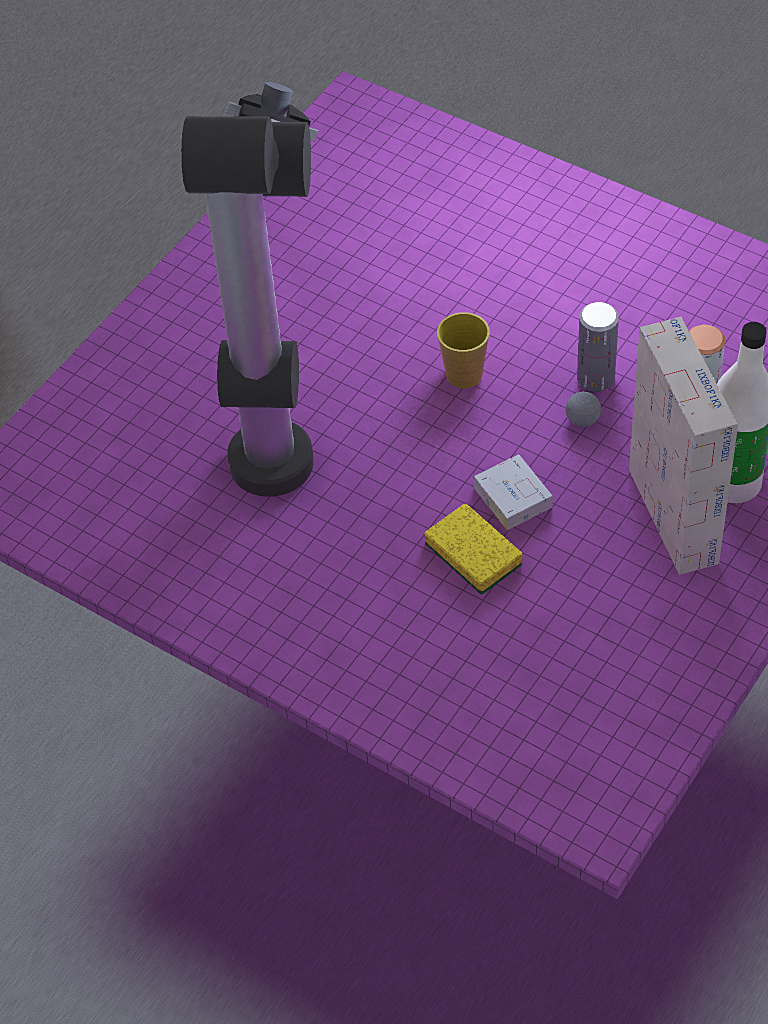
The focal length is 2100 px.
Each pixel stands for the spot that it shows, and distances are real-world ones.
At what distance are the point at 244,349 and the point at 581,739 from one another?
64.4 cm

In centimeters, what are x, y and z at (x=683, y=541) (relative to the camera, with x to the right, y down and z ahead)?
(38.2, 3.8, 267.6)

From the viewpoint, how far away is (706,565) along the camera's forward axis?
2736mm

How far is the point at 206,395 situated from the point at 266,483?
0.210 meters

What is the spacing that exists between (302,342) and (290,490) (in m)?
0.274

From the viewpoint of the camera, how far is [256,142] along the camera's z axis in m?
2.385

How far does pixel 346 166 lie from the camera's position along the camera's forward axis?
3.225m

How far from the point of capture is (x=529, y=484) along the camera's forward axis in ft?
9.195

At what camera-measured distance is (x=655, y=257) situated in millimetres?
3079

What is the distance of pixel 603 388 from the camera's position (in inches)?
114.97

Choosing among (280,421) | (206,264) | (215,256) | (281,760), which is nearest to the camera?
(215,256)

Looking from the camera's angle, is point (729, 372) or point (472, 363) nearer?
point (729, 372)

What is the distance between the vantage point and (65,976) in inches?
122.71

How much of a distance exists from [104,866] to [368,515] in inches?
31.07

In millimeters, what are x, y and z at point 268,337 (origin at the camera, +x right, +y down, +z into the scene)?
(-145, -219, 2636)

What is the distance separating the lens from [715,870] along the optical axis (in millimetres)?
3171

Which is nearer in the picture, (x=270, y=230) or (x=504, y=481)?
(x=504, y=481)
